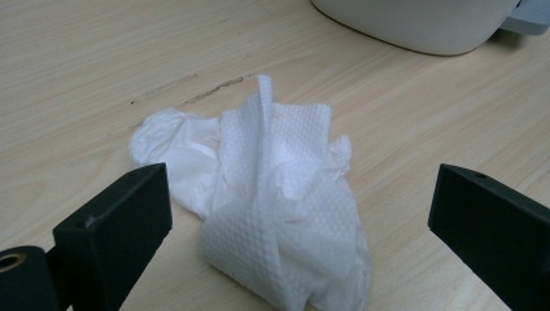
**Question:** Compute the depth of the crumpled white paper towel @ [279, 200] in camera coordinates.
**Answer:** 144 mm.

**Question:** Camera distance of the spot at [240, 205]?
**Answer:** 133 mm.

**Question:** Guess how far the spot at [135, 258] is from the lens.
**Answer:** 72 mm.

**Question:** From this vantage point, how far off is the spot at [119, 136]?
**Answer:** 198 mm.

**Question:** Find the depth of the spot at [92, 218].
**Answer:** 61 mm.

